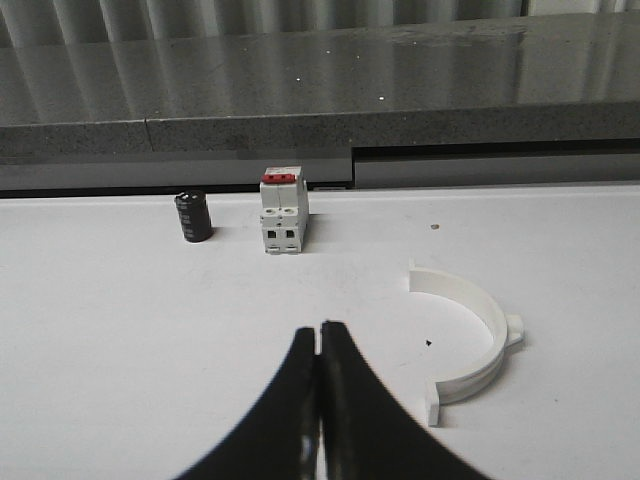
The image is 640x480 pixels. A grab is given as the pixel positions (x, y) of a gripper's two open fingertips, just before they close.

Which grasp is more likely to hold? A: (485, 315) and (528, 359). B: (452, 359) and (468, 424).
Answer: B

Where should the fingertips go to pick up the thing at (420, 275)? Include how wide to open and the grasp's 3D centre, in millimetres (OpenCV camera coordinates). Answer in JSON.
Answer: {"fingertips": [[476, 332], [535, 333]], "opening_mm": 40, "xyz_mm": [135, 74, 353]}

